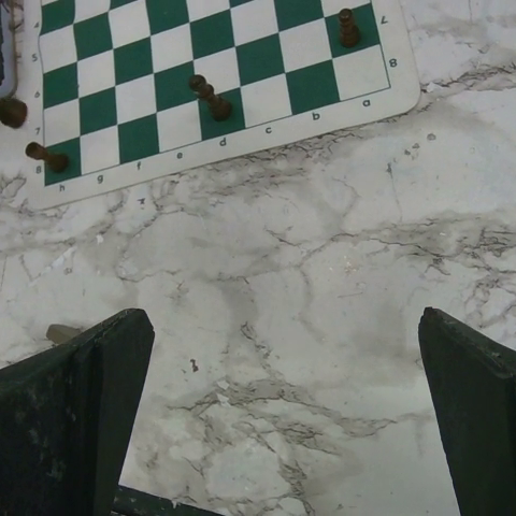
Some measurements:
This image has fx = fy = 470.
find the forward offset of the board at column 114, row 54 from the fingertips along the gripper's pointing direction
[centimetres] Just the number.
31.7

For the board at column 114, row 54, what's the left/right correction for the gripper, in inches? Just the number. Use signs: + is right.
-6.1

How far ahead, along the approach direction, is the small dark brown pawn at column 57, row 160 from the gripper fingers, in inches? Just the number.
9.1

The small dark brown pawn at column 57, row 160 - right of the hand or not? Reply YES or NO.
NO

